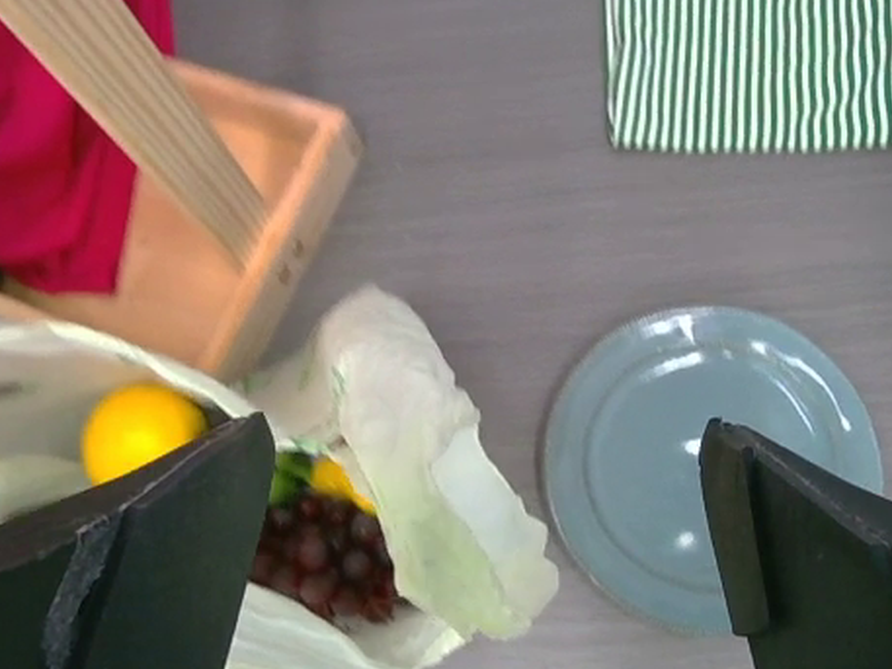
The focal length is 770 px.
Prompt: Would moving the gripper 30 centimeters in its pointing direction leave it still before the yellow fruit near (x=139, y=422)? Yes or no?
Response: No.

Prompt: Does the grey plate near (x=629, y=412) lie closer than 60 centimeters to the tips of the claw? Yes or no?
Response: Yes.

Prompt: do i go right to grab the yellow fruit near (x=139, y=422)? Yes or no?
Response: No.

